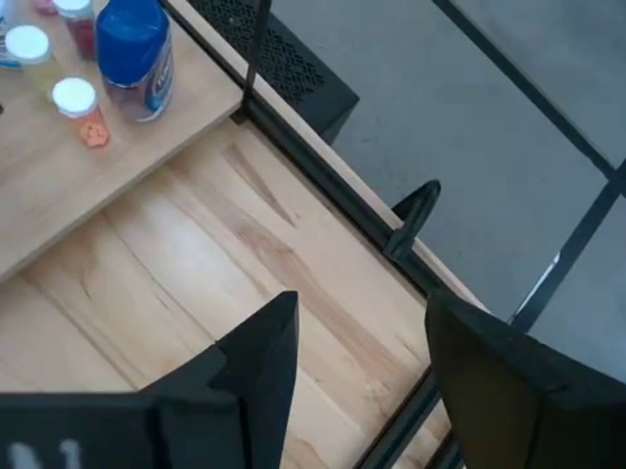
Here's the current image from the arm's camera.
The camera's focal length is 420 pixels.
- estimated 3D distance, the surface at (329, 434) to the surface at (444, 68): 5.3 ft
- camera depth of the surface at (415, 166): 4.9 ft
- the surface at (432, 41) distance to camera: 5.5 ft
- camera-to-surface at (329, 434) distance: 1.2 ft
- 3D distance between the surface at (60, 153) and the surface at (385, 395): 1.2 ft
